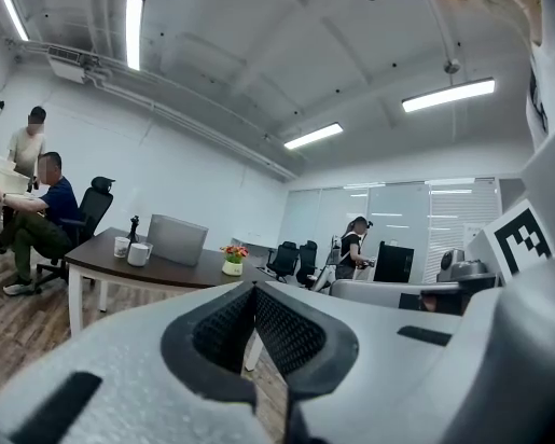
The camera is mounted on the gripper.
### Camera distance of the spot at pixel (254, 219) in centimeters?
413 cm

### Guess how far the spot at pixel (185, 195) is from the lens. I need it in centimeters.
299 cm

### Quick one: depth of the grey basket near (178, 241) in centimeters?
83 cm

### Depth estimate for the cups near (139, 254), please. I need it in centimeters.
56 cm

